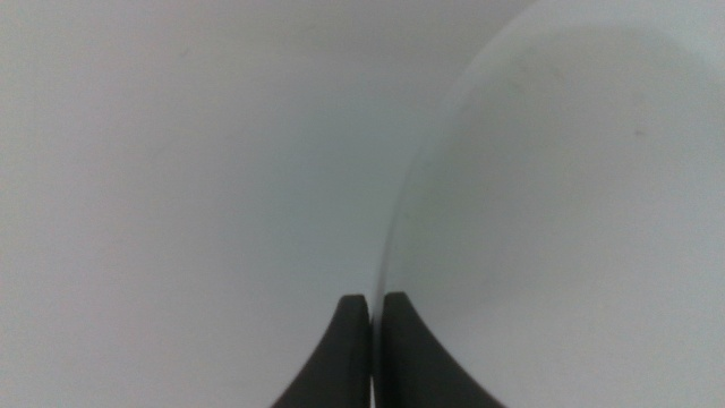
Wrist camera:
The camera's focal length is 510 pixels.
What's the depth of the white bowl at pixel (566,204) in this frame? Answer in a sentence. The distance from the camera to the white bowl at pixel (566,204) is 6.6 inches.
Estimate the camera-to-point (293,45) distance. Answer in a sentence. Seen from the camera, point (293,45) lies at a depth of 8.9 inches.
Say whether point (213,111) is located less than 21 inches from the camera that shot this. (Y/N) Y.
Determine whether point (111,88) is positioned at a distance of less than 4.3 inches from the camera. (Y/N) N.
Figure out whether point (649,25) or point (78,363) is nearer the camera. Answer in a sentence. Of point (78,363) and point (649,25), the camera is closer to point (649,25).
